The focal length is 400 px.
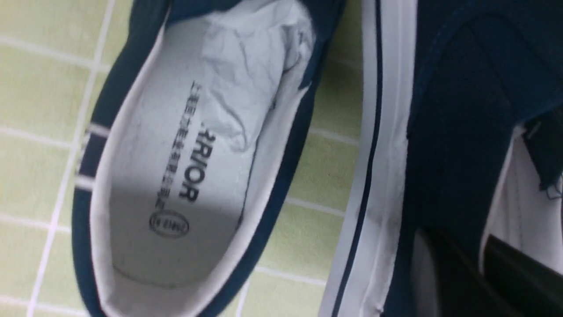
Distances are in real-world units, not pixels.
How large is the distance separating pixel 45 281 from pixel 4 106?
0.262ft

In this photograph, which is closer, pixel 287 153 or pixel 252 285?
pixel 287 153

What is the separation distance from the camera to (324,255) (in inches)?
8.41

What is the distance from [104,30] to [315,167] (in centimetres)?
11.8

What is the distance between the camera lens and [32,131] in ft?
0.573

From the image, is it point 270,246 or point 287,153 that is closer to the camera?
point 287,153

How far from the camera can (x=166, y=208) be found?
0.168 m

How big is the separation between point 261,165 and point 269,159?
0.017 meters

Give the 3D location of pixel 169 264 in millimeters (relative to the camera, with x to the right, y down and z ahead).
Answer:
(-47, 43, 168)

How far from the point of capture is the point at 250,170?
175mm

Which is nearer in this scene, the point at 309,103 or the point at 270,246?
the point at 309,103

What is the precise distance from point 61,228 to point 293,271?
0.370ft

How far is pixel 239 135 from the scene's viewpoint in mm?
170

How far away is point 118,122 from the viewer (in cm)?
12.5

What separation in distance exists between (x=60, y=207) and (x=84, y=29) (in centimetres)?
8.0

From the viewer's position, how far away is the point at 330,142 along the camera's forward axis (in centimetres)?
20.8

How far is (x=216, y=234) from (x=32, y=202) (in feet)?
0.273

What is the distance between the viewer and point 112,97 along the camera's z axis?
126mm

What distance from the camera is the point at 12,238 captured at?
17.7 cm

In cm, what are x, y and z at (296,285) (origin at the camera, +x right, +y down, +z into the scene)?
(0.8, 6.6, 21.1)

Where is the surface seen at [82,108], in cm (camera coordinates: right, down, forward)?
(-8.9, -2.3, 17.8)
